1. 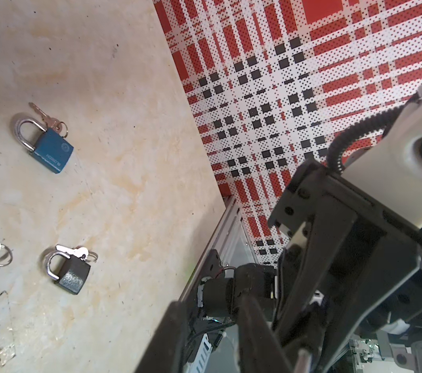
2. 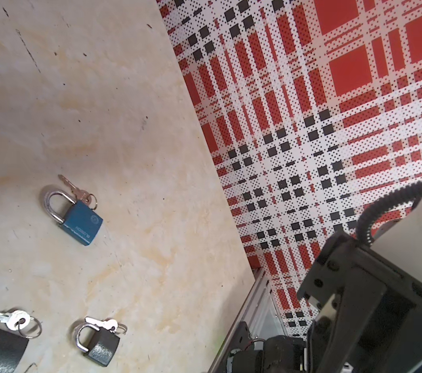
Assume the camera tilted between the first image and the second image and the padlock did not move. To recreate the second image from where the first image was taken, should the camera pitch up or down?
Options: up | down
up
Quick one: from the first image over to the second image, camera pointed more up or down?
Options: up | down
up
